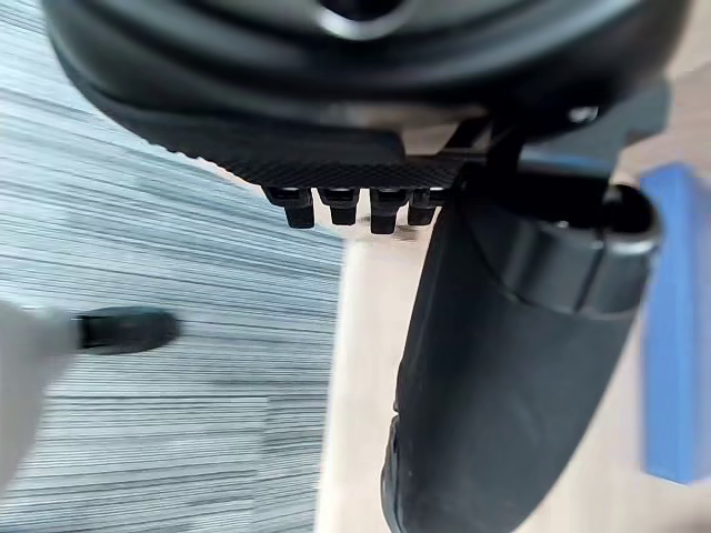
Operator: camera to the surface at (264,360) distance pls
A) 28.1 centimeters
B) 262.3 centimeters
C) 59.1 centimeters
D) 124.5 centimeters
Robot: C
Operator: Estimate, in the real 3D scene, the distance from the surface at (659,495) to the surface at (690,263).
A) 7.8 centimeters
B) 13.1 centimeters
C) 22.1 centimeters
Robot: C
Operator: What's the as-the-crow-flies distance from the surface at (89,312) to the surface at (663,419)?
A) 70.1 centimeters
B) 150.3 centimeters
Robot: A
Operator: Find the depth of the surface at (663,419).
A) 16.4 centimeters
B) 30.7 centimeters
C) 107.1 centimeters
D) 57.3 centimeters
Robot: B
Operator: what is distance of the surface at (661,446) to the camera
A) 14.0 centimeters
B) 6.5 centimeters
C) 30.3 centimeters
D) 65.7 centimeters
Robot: C
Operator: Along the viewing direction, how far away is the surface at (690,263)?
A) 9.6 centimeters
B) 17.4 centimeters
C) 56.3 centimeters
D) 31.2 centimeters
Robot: D
